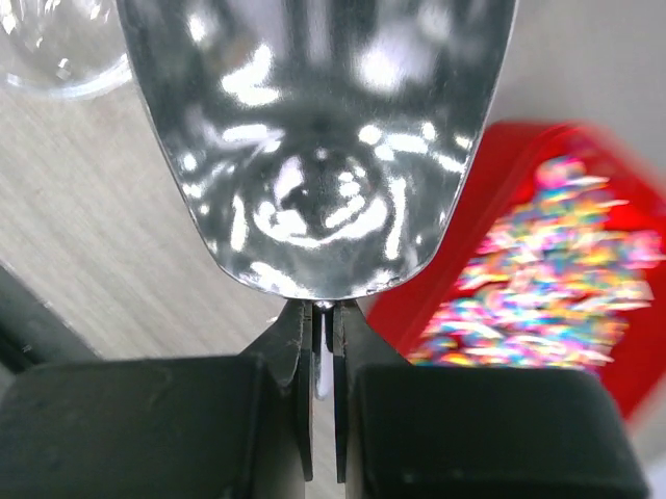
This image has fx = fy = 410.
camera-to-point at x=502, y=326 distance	11 inches.
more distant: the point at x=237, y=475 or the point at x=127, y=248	The point at x=127, y=248.
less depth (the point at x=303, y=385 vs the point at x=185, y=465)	The point at x=185, y=465.
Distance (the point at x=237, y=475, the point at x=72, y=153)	8 inches.
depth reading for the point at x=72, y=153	8 inches.
